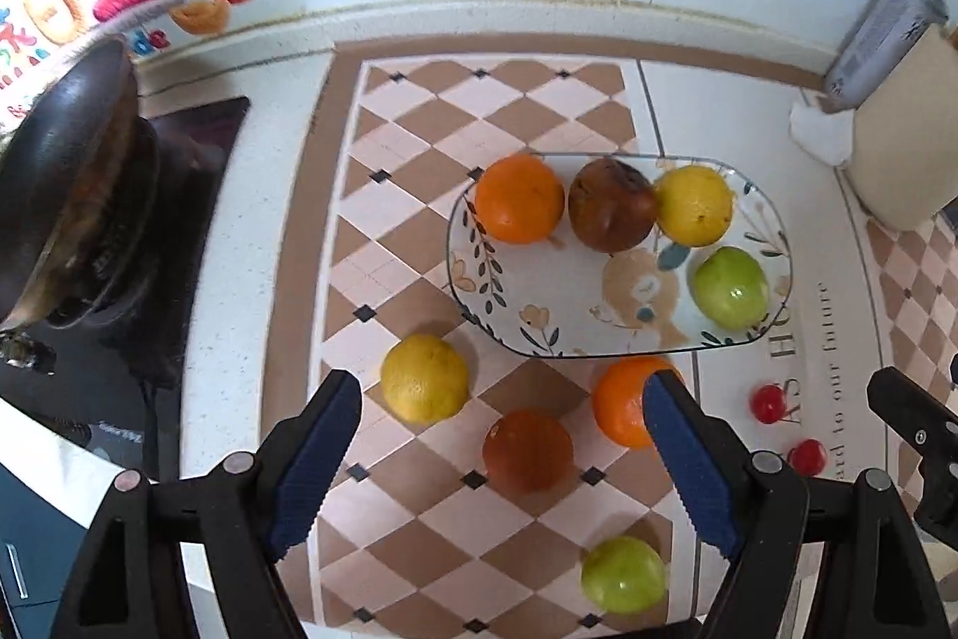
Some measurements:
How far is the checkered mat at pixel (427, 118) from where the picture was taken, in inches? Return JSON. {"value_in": 14.9}
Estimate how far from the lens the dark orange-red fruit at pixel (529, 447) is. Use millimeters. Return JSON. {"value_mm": 235}
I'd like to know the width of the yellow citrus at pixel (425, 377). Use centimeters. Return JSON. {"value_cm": 5.8}
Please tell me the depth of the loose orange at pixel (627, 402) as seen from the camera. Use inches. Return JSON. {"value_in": 9.6}
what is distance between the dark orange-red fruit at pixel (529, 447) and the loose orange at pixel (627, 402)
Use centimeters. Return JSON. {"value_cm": 6.6}
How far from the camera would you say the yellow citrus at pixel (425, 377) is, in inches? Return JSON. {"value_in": 9.7}
